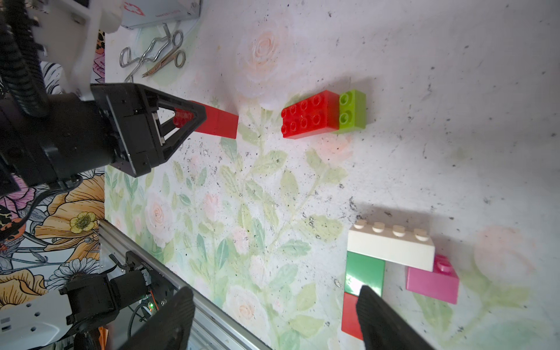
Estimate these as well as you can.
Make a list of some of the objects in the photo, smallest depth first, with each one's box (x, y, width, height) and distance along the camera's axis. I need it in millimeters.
1. pink toy brick: [406, 255, 53, 49]; 148 mm
2. white toy brick: [347, 220, 88, 52]; 155 mm
3. green toy brick: [334, 90, 32, 44]; 178 mm
4. green toy brick: [345, 251, 40, 45]; 178 mm
5. metal scissors: [142, 30, 44, 47]; 356 mm
6. metal scissors: [119, 23, 53, 60]; 420 mm

